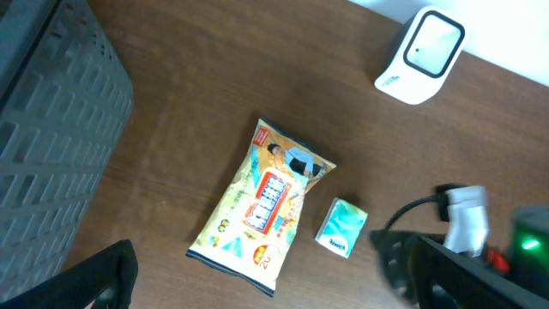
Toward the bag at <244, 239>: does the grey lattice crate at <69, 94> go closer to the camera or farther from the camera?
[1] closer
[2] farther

2

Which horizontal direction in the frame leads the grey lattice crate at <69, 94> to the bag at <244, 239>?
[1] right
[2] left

1

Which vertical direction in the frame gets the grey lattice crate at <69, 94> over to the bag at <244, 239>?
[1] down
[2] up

1

